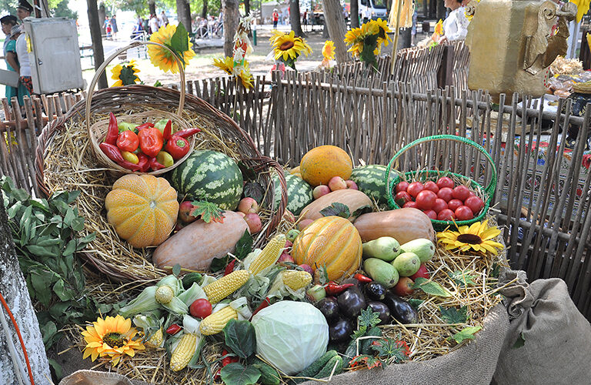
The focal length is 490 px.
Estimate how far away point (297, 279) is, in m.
2.312
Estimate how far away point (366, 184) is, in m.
3.559
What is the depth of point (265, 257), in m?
2.439
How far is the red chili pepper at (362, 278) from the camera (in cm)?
248.6
